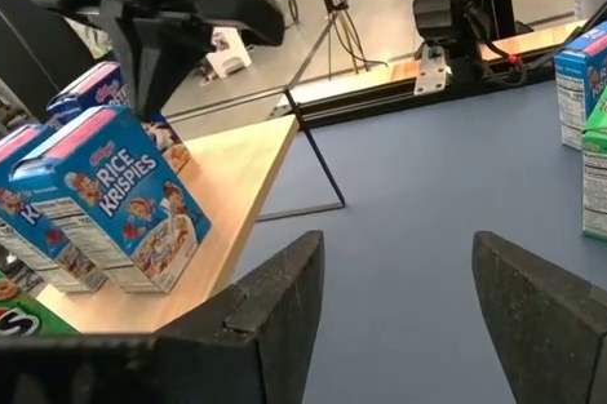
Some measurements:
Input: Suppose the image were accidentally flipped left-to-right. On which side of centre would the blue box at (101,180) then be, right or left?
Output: Right.
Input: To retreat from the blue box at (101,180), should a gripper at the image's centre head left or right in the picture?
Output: Right.
